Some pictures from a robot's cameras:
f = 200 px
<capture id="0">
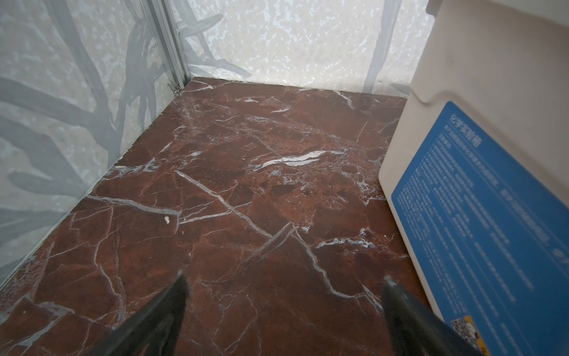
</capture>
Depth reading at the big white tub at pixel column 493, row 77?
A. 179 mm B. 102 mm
B
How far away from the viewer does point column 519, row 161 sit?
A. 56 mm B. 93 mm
B
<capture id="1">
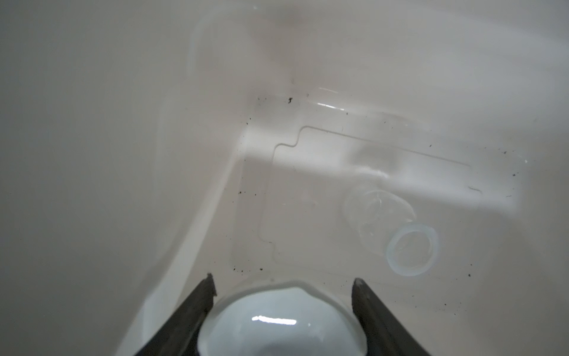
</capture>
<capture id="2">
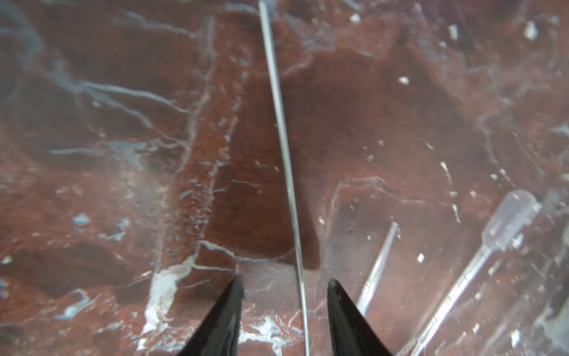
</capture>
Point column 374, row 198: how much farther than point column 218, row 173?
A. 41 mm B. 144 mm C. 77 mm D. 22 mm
D
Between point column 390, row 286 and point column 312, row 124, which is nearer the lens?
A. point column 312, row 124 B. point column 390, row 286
A
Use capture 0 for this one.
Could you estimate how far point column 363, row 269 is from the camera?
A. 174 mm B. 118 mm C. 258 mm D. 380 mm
A
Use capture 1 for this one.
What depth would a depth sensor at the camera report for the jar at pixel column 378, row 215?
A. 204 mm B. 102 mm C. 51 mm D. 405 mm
A
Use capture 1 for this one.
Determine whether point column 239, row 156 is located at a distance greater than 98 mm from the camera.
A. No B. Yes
B
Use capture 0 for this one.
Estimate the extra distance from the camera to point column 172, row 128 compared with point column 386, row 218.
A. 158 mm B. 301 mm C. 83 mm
C
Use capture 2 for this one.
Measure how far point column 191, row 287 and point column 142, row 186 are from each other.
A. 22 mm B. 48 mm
B
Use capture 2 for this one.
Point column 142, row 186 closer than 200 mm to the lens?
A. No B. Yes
B
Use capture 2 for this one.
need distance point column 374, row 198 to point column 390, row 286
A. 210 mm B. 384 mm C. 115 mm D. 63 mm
D
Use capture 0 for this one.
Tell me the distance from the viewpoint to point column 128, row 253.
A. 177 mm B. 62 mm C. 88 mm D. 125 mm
A
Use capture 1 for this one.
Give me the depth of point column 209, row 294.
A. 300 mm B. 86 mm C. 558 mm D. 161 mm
B
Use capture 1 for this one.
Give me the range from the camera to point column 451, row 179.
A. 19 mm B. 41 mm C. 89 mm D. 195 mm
D
